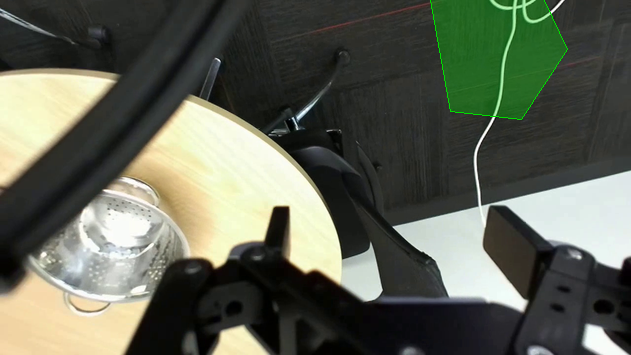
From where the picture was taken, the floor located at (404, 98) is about 137.0 centimeters away.
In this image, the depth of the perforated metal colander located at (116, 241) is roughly 62.9 centimeters.
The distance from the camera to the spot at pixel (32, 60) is 116.2 centimeters.
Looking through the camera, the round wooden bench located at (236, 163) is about 61.9 centimeters away.
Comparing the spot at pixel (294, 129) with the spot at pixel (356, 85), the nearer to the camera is the spot at pixel (294, 129).
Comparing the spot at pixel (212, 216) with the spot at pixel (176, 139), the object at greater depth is the spot at pixel (212, 216).
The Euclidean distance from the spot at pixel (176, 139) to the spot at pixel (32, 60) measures 95.7 centimeters.
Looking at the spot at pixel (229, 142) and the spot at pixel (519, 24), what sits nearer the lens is the spot at pixel (229, 142).
